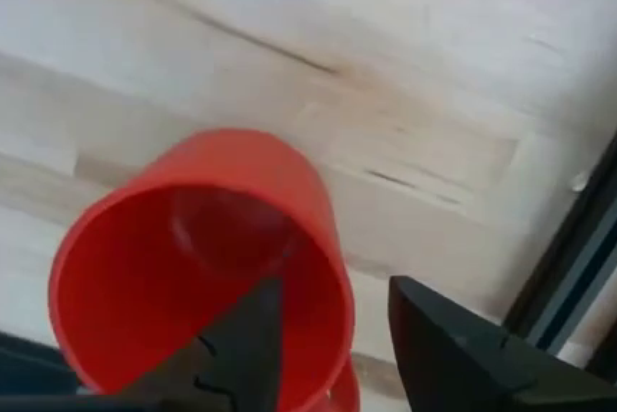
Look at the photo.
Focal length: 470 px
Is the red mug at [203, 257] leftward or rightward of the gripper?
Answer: left
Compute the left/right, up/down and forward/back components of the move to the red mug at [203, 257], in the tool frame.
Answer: Left 5.6 centimetres, down 3.7 centimetres, forward 9.8 centimetres
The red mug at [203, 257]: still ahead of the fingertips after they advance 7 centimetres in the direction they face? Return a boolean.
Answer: True
